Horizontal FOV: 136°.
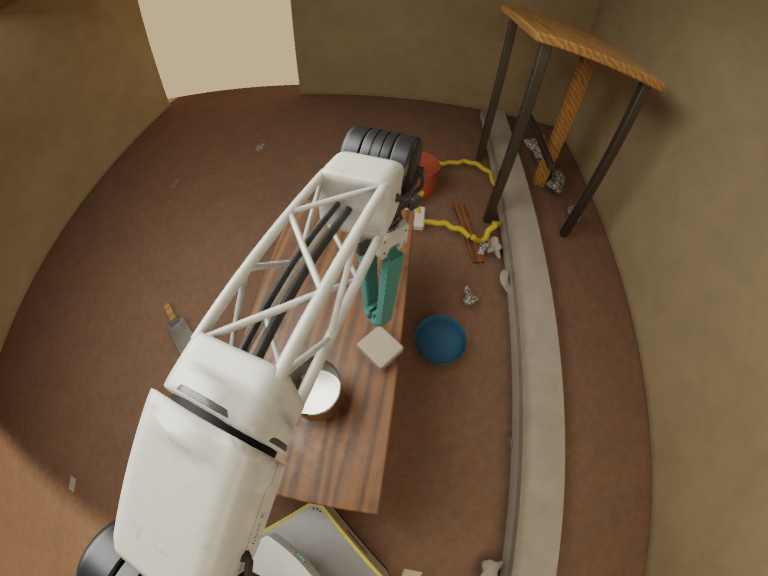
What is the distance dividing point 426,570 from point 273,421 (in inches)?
62.98

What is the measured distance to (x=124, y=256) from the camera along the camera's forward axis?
2.029m

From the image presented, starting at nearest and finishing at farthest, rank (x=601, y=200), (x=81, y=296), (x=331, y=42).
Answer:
(x=81, y=296) < (x=601, y=200) < (x=331, y=42)

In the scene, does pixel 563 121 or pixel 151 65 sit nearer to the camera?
pixel 563 121

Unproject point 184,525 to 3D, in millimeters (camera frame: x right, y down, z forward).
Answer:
(-114, 136, 125)

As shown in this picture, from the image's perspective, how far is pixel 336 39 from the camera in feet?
9.094

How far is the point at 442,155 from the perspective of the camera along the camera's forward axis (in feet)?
8.900

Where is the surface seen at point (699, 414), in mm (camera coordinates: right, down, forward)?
(1720, 690, 1069)

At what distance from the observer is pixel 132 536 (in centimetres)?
11.8

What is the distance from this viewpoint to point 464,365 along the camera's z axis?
1.702 metres

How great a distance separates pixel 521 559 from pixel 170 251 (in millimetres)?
2905

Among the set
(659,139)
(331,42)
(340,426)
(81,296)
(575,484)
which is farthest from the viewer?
(331,42)

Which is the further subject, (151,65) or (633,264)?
(151,65)

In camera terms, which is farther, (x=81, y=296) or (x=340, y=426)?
(x=81, y=296)

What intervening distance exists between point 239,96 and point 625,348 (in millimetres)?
4886

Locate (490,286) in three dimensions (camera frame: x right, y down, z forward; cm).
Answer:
(67.5, -1.0, 198.2)

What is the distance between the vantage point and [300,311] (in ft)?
3.858

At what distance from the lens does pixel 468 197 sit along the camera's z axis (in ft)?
7.937

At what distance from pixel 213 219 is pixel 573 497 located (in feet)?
9.902

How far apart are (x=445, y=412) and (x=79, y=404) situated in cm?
236.3

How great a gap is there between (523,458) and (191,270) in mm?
2303

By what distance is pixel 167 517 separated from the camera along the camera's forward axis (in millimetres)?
126

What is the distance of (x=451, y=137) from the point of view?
114.01 inches
